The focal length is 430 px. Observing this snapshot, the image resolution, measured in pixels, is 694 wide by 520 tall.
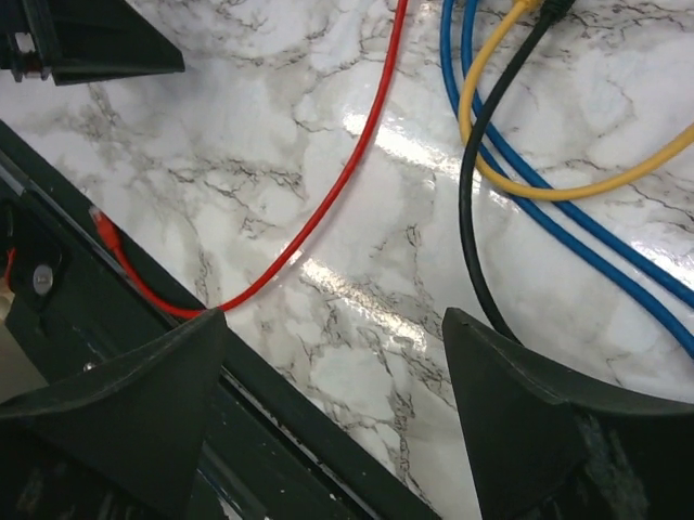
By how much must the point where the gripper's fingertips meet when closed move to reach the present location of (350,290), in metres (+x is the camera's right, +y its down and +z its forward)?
(0.007, -0.002, 0.112)

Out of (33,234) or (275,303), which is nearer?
(275,303)

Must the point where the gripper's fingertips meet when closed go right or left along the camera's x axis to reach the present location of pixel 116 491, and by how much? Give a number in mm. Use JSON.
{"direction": "left", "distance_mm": 38}

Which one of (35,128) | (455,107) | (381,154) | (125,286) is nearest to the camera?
(455,107)

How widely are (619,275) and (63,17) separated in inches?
12.59

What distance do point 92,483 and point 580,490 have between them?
3.11 inches

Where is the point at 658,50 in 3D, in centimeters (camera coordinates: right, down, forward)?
(14.5, -9.9, 19.7)

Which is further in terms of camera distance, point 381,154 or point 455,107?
point 381,154

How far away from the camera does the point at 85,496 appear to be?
0.230ft

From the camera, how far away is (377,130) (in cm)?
25.8

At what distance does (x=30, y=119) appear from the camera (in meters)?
0.43

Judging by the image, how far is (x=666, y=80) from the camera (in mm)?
195

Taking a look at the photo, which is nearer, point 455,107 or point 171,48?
point 455,107

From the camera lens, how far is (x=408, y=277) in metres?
0.24

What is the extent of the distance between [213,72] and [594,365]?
1.039ft

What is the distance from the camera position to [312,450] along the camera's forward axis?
26.8 centimetres

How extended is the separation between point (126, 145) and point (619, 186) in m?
0.36

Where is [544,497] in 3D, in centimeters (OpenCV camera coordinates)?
(3.3, 4.0, 7.2)

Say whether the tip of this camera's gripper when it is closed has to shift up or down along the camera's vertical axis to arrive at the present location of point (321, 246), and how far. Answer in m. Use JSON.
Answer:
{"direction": "up", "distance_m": 0.030}

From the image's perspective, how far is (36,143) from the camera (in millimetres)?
421

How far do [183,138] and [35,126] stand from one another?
0.21 meters

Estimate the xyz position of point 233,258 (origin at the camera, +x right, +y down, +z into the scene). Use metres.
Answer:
(-0.082, -0.003, 0.302)

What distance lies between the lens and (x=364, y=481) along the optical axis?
0.25m

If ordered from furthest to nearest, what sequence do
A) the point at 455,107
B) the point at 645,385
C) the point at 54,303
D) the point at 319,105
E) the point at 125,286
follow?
the point at 54,303 → the point at 125,286 → the point at 319,105 → the point at 455,107 → the point at 645,385

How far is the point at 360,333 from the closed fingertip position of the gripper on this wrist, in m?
0.11

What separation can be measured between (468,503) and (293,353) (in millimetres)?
132

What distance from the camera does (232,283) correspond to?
0.988 ft
